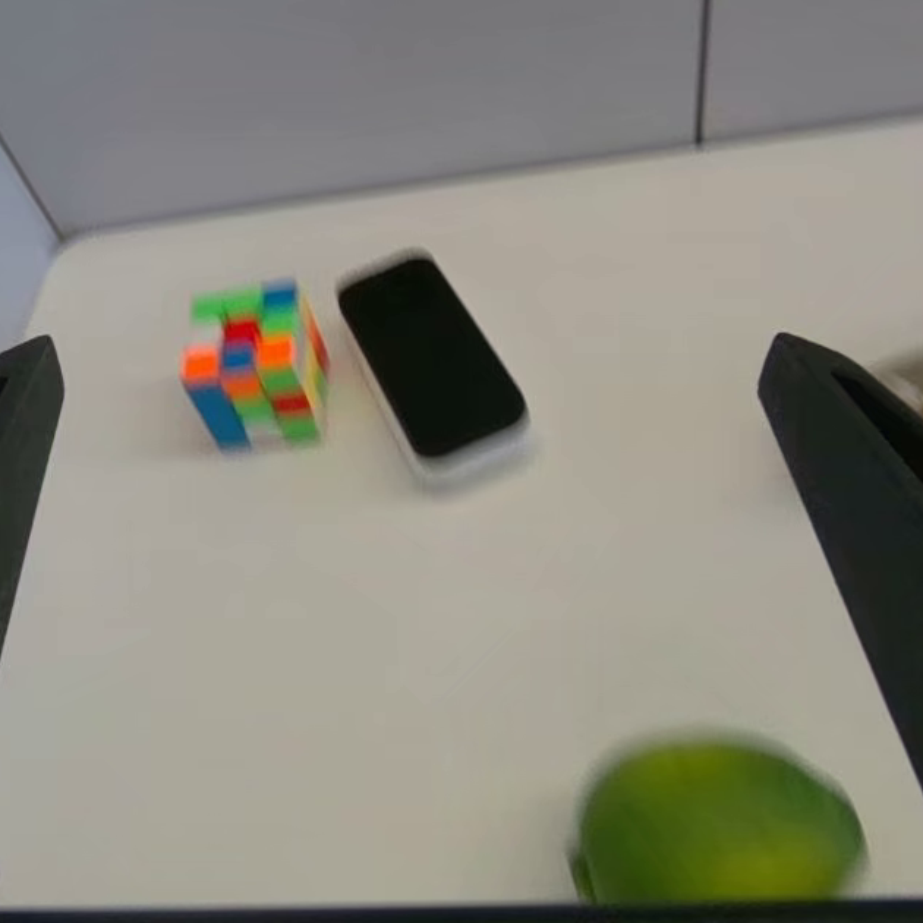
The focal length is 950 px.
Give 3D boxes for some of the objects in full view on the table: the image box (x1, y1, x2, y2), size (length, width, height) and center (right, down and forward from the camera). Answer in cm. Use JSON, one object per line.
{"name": "colorful puzzle cube", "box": [182, 280, 330, 450], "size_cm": [6.4, 5.8, 6.0], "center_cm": [-9.6, -4.3, 46.7]}

